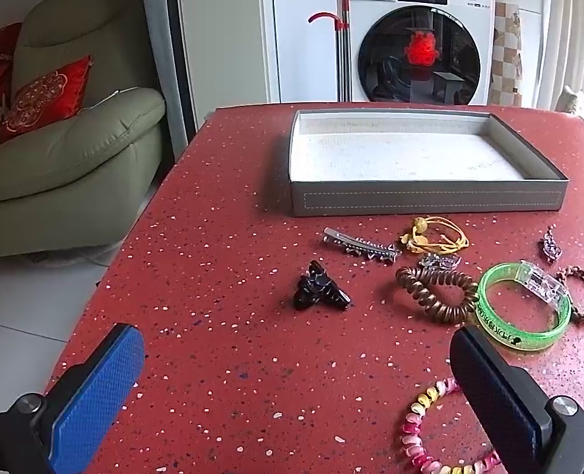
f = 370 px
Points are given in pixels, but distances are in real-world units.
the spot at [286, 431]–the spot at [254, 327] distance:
7.9cm
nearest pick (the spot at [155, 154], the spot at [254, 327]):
The spot at [254, 327]
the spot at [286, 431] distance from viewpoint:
17.7cm
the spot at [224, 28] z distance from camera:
97.3cm
